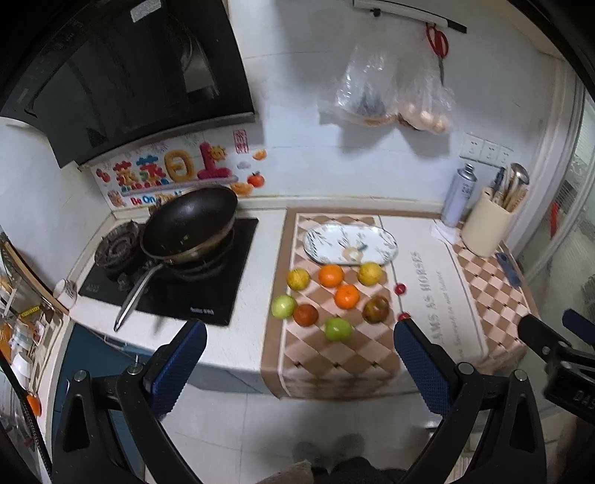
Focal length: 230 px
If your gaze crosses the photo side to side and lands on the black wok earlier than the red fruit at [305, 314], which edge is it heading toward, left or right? Right
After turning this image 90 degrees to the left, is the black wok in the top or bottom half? Bottom
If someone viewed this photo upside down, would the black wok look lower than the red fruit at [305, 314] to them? Yes
